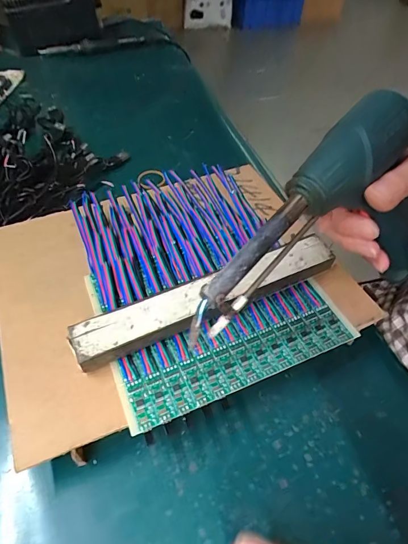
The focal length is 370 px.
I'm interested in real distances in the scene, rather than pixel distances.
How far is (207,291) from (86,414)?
0.106 m

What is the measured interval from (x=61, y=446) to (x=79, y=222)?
184 mm

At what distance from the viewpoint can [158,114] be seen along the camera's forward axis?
580 mm

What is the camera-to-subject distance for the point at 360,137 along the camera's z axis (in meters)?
0.217

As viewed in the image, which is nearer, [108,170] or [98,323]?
[98,323]

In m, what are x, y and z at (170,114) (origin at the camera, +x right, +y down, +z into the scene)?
(-0.056, -0.264, 0.613)

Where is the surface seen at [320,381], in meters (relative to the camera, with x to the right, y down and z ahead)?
(0.087, 0.082, 0.274)

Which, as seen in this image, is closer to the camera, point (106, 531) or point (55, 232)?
point (106, 531)

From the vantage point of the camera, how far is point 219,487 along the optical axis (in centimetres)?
22.7

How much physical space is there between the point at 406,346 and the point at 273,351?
13.1 cm

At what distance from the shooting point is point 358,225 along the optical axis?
251 millimetres

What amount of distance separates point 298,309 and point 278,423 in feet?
0.268

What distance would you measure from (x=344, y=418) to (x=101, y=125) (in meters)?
0.507

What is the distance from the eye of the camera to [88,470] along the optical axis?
233 millimetres

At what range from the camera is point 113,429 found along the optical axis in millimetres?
216

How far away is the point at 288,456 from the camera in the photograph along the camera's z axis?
0.238m

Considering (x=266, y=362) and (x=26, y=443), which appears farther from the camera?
(x=266, y=362)

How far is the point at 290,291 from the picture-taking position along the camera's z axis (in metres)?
0.281

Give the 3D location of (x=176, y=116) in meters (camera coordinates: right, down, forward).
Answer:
(-0.048, -0.270, 0.631)

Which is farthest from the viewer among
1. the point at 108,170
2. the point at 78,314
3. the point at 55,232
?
the point at 108,170

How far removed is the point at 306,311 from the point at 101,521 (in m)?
0.188

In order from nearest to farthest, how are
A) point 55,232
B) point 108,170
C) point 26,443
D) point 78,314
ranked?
1. point 26,443
2. point 78,314
3. point 55,232
4. point 108,170

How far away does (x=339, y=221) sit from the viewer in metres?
0.254
